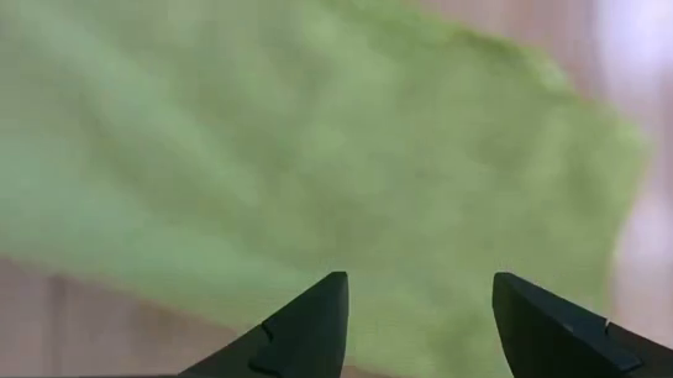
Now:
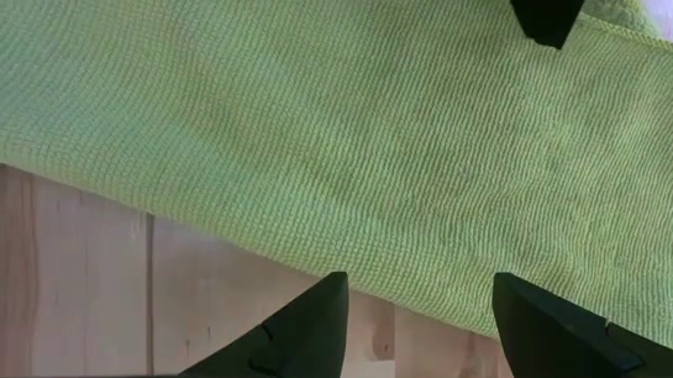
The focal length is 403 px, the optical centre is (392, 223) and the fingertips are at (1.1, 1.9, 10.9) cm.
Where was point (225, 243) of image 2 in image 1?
[143, 304]
